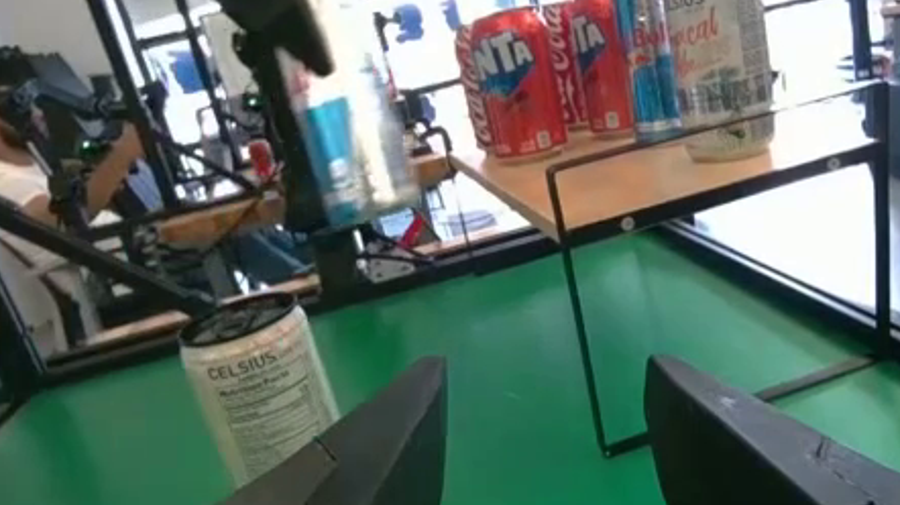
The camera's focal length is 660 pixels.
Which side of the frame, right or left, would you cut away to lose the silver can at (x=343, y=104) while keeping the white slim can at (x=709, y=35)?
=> left
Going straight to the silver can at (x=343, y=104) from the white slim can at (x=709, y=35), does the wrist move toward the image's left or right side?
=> left
